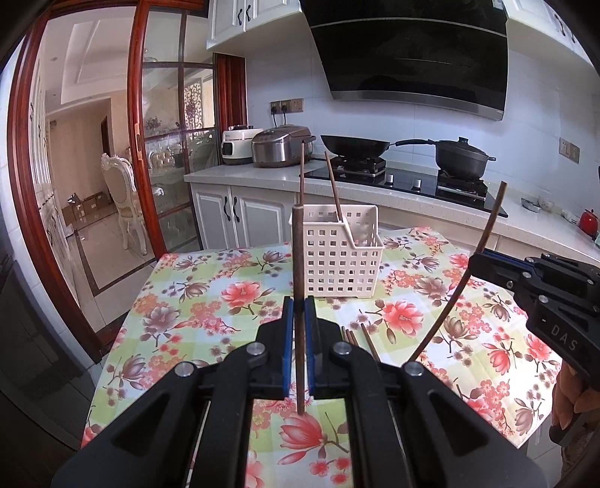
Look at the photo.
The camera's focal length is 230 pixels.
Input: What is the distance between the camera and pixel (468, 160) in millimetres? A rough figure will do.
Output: 628
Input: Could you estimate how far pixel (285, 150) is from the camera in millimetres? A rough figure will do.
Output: 1092
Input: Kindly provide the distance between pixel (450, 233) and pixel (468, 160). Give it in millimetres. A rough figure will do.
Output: 306
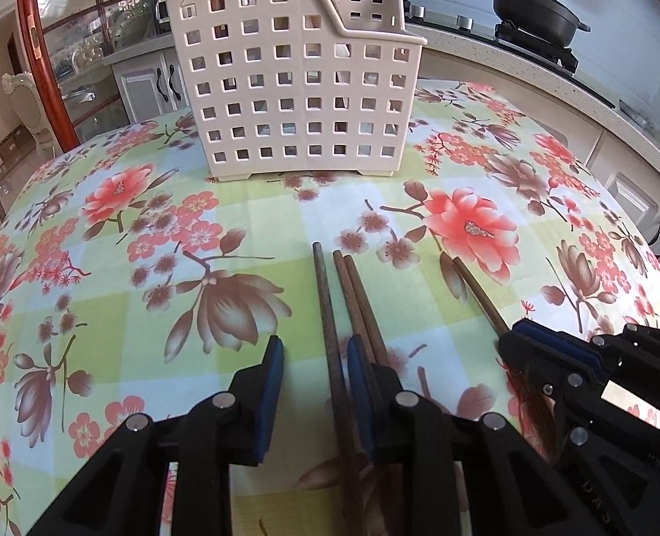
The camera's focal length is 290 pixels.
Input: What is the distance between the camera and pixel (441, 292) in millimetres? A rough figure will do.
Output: 152
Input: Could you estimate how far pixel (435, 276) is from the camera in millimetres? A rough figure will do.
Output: 158
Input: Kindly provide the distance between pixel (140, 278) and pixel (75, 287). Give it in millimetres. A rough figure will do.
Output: 60
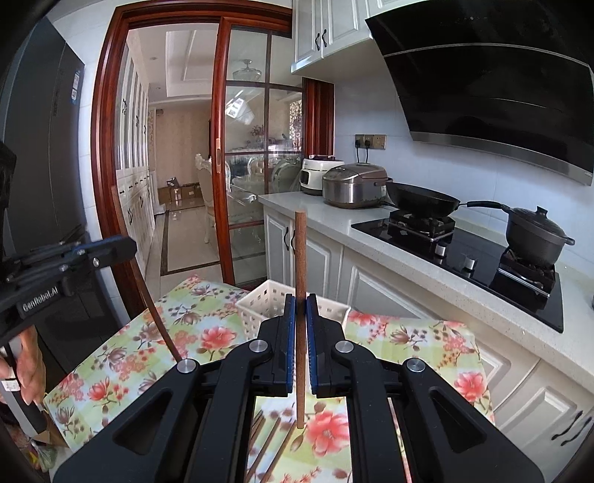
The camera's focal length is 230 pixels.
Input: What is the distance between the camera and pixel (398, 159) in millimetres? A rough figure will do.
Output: 1129
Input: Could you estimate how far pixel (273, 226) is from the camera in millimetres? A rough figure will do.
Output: 1347
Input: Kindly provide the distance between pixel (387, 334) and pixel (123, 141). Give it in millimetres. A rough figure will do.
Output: 2203
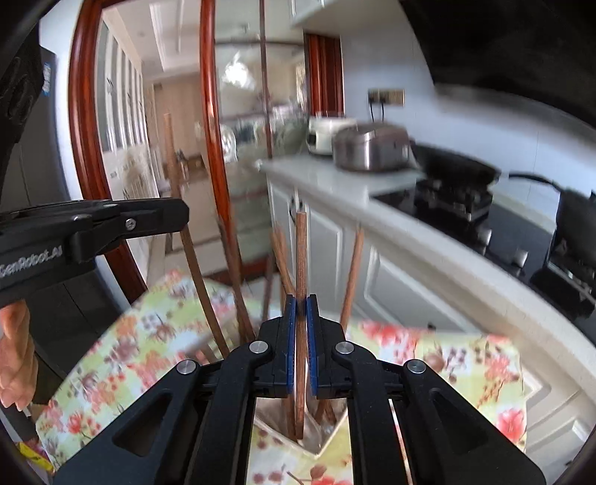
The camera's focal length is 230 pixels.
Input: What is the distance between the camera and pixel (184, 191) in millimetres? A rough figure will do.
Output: 3841
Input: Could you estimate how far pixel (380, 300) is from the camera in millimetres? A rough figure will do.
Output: 651
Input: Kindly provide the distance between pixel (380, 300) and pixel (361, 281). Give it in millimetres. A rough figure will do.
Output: 93
